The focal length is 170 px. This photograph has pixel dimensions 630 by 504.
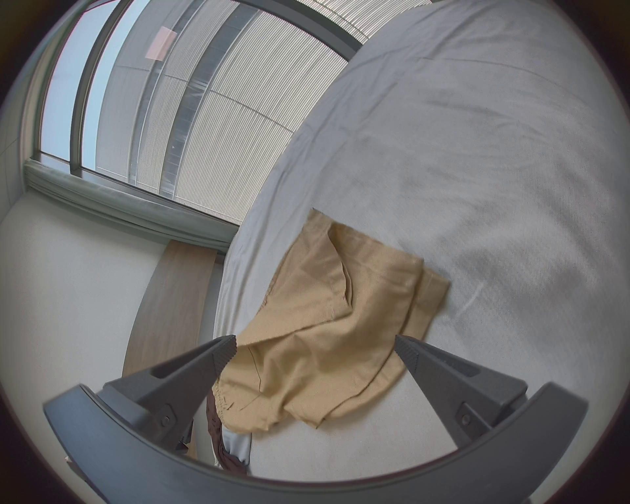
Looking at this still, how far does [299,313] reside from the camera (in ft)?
0.654

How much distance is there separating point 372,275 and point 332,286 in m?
0.054

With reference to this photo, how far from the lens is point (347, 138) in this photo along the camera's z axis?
285 mm

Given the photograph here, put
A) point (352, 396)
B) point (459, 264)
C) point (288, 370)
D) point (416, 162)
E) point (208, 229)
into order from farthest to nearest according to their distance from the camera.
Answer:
point (208, 229), point (288, 370), point (416, 162), point (352, 396), point (459, 264)

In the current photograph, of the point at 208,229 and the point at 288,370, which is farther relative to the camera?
the point at 208,229

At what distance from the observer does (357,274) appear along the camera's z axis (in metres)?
0.165

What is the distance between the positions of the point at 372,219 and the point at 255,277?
0.384m

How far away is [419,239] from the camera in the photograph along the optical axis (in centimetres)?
12.8

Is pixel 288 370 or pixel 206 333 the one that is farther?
pixel 206 333

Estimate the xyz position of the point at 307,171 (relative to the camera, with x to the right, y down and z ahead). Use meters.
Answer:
(-0.017, -0.199, 0.398)

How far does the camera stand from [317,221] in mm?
266

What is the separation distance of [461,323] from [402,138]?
20.6 centimetres

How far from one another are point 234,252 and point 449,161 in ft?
3.405

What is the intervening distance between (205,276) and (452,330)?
1.304 m

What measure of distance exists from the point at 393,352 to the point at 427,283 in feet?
0.197

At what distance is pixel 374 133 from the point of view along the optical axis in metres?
0.221

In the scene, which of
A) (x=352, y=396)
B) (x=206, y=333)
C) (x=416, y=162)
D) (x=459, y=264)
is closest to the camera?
(x=459, y=264)

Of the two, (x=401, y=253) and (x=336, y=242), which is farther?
(x=336, y=242)

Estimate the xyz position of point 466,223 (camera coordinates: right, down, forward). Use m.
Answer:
(0.111, -0.021, 0.098)

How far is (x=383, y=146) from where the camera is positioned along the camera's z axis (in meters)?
0.198

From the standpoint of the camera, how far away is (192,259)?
1.088 metres

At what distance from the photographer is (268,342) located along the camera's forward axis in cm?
21.1

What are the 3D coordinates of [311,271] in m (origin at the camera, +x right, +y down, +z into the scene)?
(-0.003, 0.025, 0.216)
